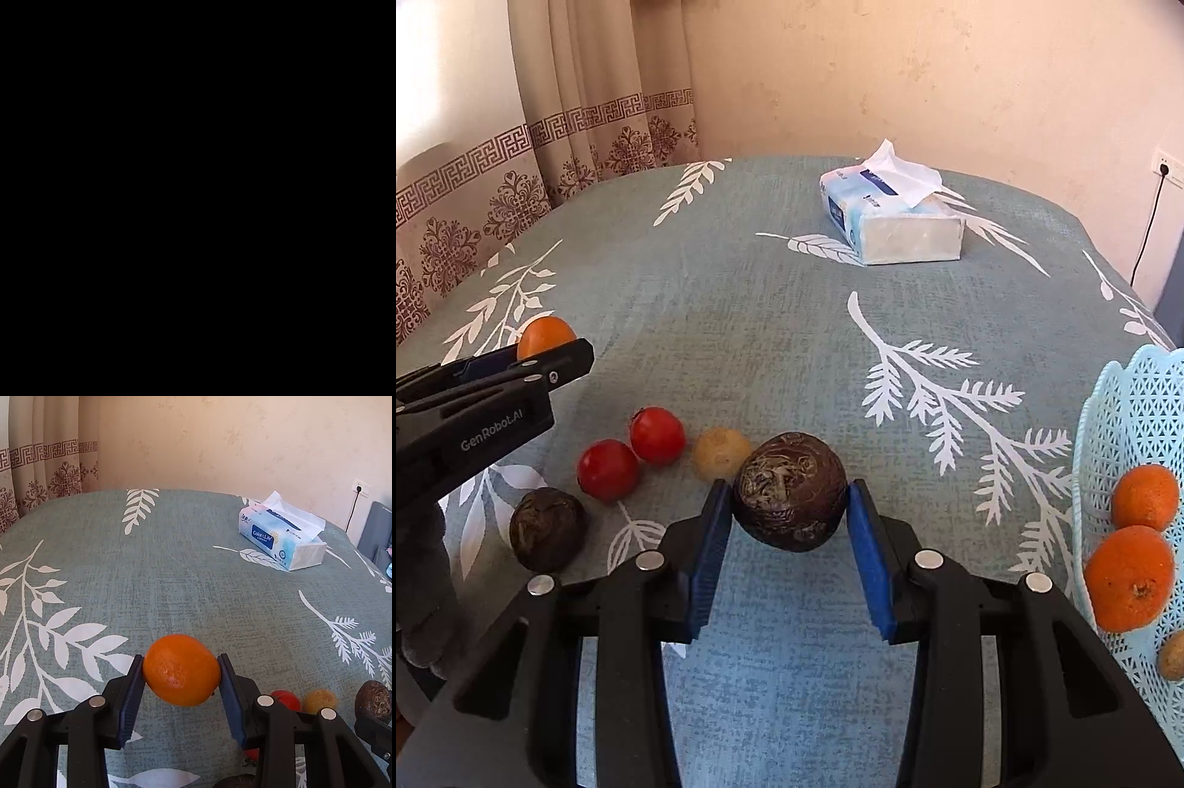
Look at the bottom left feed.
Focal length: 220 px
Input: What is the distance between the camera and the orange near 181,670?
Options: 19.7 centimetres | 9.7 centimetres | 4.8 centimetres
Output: 9.7 centimetres
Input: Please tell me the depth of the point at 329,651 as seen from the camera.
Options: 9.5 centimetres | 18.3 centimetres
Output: 18.3 centimetres
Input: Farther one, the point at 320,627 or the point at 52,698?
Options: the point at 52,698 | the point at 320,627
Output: the point at 320,627
